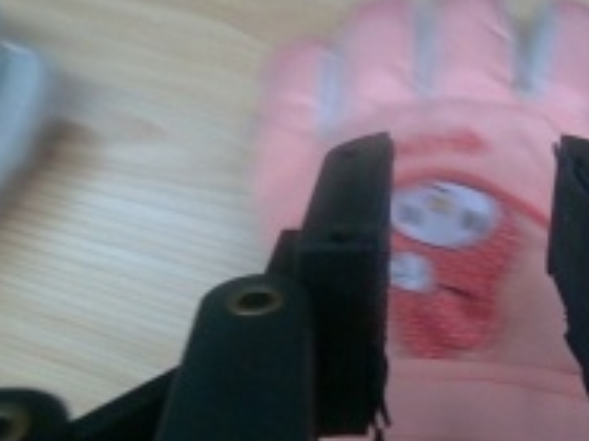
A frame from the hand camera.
In camera coordinates, the glove at pixel <448, 86> has a depth of 18 centimetres.
Going straight from the glove at pixel <448, 86> to point <149, 326> covers 11 centimetres.
The camera sees point <341, 124> at a depth of 18 centimetres.
The photo places point <114, 86> at a depth of 24 centimetres.
Of point <149, 326> and point <206, 417>, nearest the camera position is point <206, 417>.
As the crow flies, point <29, 354> to point <190, 159> is 7 centimetres.
Out of point <401, 382> and point <190, 159>, closest to the camera is point <401, 382>.
